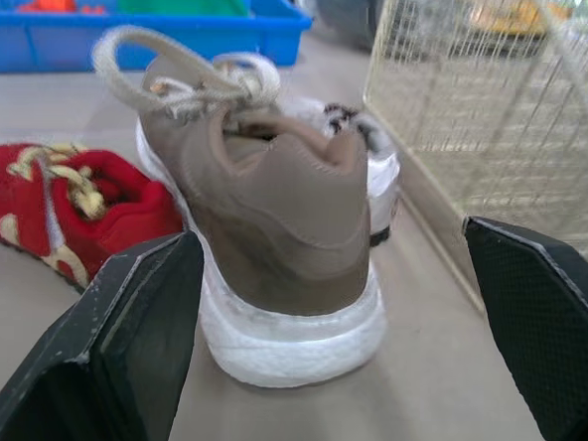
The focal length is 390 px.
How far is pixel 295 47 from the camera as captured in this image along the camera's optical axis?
1.430 feet

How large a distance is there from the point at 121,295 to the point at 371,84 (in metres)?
0.309

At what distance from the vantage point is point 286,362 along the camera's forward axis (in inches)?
6.27

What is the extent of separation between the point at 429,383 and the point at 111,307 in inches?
5.73

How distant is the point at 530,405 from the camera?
7.5 cm

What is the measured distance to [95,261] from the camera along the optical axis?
169 mm

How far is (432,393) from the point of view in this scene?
6.39 inches

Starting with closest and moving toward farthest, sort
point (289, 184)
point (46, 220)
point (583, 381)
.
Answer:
point (583, 381) < point (289, 184) < point (46, 220)

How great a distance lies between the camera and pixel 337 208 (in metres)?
0.126

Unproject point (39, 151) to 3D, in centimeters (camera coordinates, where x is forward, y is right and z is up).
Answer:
(18.0, -11.8, 3.2)

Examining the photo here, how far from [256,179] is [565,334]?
3.57 inches

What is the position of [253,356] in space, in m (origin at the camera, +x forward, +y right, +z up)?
(0.158, -0.016, -0.054)

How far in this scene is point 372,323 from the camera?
0.180m

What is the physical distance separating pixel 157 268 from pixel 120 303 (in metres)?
0.011

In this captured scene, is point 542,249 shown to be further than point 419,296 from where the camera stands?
No

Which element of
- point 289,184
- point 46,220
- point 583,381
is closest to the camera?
point 583,381

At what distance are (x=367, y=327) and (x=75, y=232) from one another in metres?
0.133

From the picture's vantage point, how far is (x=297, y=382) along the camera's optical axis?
0.513 ft

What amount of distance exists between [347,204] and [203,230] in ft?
0.230

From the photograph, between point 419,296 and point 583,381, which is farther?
point 419,296

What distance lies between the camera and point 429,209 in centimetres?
25.8

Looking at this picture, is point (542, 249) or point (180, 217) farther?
point (180, 217)

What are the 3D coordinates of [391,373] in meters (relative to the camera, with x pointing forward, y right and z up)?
(0.166, 0.041, -0.065)
